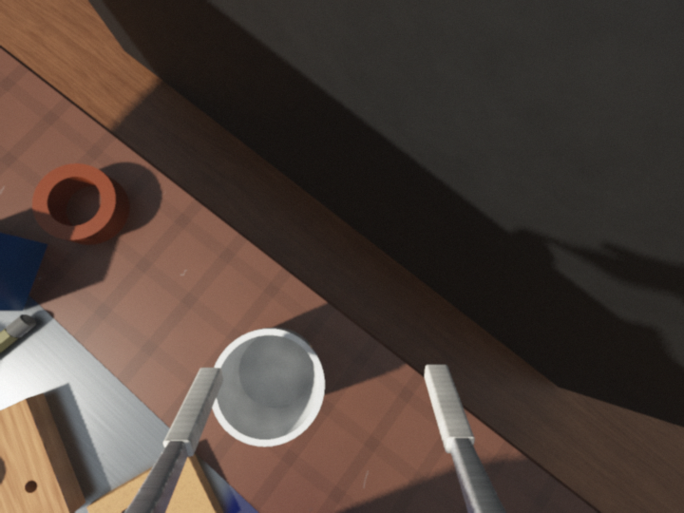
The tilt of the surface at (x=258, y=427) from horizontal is 88°.
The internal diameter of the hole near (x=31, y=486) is 0.7 centimeters.
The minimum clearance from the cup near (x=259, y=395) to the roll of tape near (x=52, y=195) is 11.3 centimeters.
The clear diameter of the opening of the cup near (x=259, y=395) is 5.2 centimeters.
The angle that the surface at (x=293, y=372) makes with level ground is 0°.
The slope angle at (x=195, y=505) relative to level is 0°.
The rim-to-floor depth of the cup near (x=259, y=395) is 5.2 centimeters.
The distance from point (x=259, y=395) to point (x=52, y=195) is 18.4 centimeters.
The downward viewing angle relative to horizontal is 81°.
